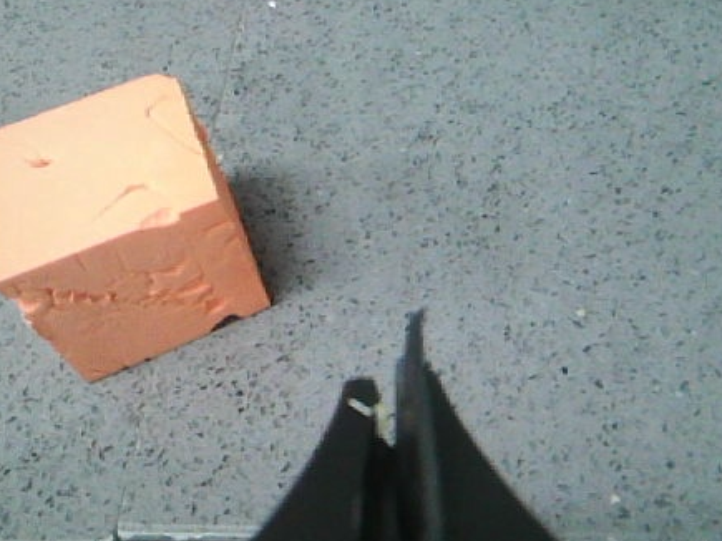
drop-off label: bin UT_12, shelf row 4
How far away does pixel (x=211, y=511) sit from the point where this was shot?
~23.8 cm
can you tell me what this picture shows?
a worn orange block sits on a speckled grey surface, with the blurry dark tips of a gripper poking in from the bottom.
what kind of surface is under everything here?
it's a grey surface covered in dark speckles.
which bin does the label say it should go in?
UT_12
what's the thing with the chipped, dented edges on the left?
an orange block
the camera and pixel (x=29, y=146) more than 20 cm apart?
yep
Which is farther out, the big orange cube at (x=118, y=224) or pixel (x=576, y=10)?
pixel (x=576, y=10)
